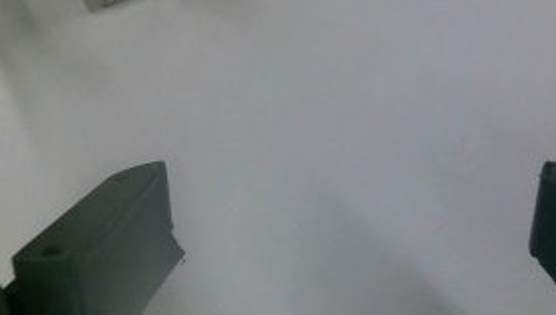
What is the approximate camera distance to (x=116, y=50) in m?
0.250

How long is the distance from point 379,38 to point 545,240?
0.501 feet

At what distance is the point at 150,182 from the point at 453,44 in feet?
0.566

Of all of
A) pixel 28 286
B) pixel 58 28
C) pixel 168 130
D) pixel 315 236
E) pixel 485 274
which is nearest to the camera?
pixel 28 286

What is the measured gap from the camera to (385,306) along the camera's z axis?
0.465ft

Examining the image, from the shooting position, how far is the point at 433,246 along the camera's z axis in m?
0.150

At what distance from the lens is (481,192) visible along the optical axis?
15.8cm

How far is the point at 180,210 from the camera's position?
179 mm

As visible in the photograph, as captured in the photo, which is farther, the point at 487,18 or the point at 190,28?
the point at 190,28

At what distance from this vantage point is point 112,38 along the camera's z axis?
0.843 feet

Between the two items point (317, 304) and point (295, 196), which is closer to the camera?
point (317, 304)

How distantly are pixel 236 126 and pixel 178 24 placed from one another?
0.091 m

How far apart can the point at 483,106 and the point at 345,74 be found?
0.065 meters

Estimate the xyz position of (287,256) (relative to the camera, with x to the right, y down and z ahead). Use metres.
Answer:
(0.004, 0.036, 0.159)

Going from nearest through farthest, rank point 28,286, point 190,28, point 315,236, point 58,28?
point 28,286 < point 315,236 < point 190,28 < point 58,28

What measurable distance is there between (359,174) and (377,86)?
4.9 centimetres

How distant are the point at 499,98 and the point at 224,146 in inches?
4.84

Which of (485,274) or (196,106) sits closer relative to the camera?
(485,274)

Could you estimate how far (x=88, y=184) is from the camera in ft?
0.646

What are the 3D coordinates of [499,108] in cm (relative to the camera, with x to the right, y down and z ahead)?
(9.5, -2.1, 17.9)

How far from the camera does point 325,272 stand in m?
0.153

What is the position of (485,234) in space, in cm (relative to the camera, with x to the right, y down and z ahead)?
(7.4, 2.7, 14.9)

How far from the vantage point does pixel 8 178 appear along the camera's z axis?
208 millimetres
